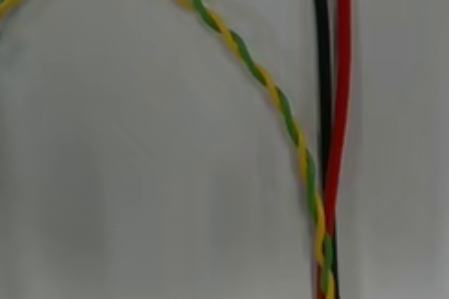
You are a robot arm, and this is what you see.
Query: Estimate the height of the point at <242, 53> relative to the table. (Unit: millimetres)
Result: 0 mm
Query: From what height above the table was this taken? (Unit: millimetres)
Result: 109 mm
